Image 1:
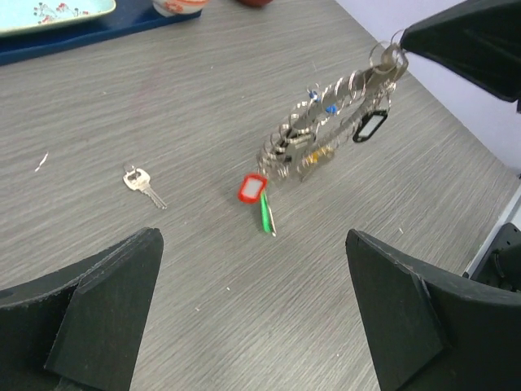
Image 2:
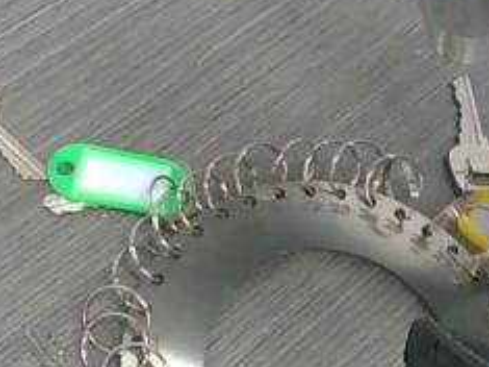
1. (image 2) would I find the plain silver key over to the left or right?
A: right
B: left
A
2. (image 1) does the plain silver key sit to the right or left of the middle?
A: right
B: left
B
